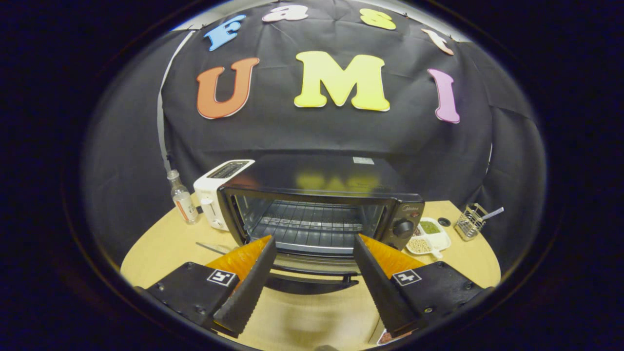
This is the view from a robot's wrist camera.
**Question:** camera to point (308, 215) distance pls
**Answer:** 38.4 cm

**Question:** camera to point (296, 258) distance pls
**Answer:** 29.3 cm

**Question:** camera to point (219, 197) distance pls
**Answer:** 22.7 cm

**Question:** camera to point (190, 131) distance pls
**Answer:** 49.7 cm

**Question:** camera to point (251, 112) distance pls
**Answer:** 49.5 cm

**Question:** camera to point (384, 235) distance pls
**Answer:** 22.6 cm

